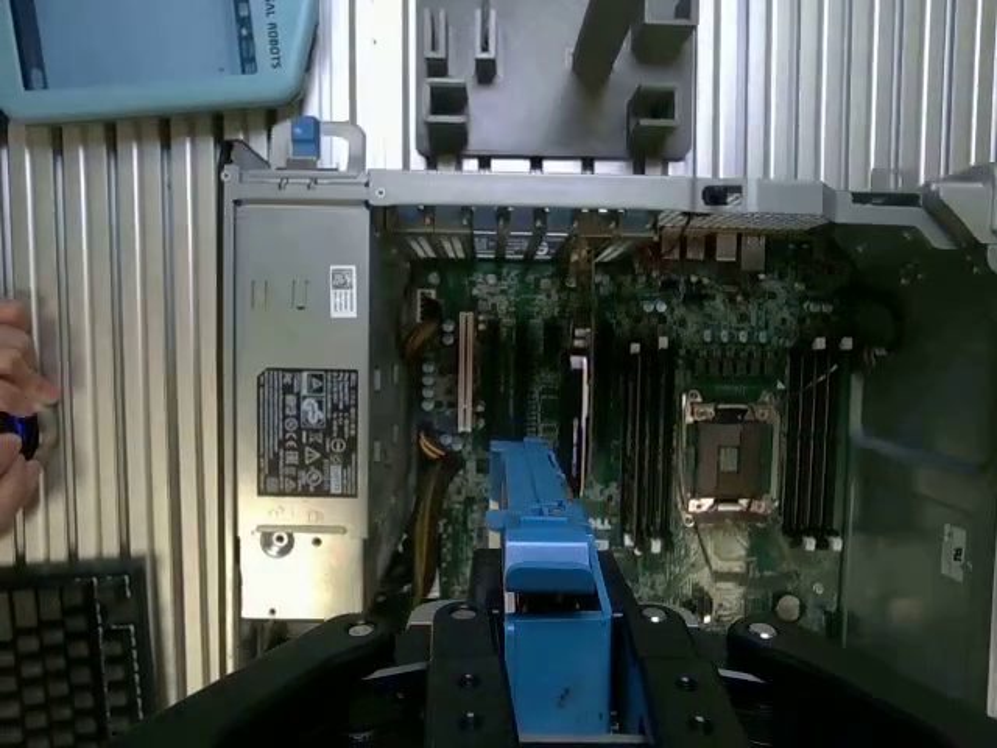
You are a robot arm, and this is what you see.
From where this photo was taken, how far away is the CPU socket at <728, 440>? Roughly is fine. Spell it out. forty-six centimetres
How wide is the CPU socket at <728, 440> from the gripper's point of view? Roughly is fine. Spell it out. seven centimetres
